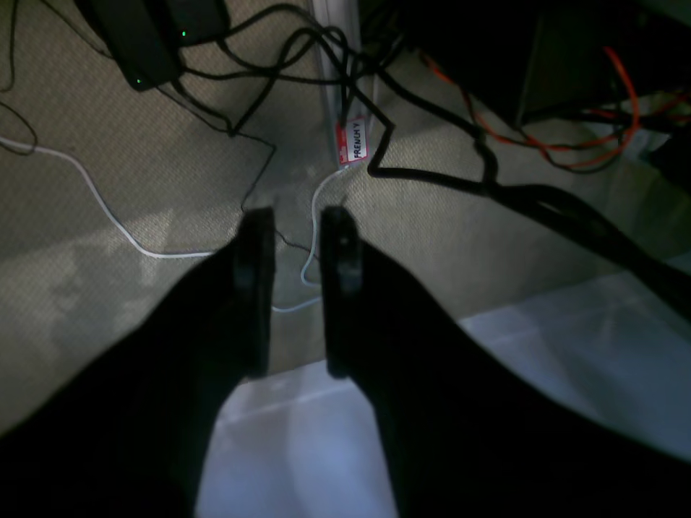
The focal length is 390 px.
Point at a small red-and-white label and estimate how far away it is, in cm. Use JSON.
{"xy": [350, 136], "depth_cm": 46.0}
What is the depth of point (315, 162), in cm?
47.5
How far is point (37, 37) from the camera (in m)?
0.350
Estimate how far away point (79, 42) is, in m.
0.360
